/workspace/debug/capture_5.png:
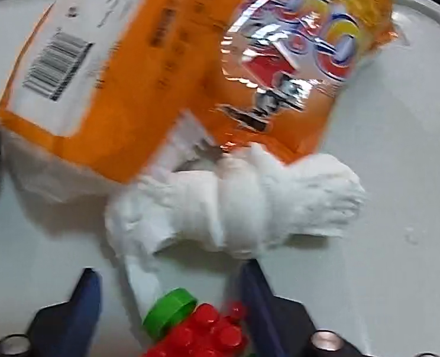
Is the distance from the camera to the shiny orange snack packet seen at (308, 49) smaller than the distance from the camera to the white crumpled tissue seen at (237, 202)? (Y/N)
N
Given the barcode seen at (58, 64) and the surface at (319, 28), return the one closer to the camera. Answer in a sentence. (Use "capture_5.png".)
It looks like the barcode seen at (58, 64) is nearer.
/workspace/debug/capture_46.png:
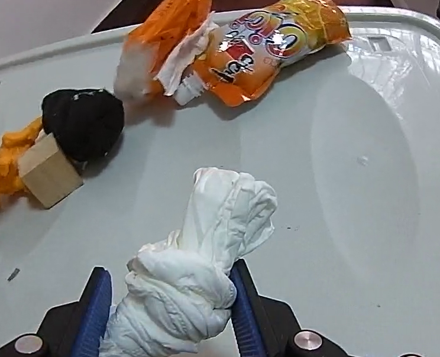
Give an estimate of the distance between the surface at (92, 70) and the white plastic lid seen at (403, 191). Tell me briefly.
About 31.9 cm.
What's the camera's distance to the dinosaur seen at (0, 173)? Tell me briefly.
Looks like 23.8 cm.
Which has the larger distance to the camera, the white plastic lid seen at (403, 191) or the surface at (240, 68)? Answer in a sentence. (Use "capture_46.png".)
The surface at (240, 68) is further away.
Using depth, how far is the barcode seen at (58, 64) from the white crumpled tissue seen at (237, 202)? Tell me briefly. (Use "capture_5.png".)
About 8.3 cm.
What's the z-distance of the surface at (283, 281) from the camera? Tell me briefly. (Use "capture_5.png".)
About 12.4 cm from the camera.
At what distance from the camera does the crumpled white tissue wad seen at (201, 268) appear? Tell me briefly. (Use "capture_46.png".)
Depth: 10.0 cm.
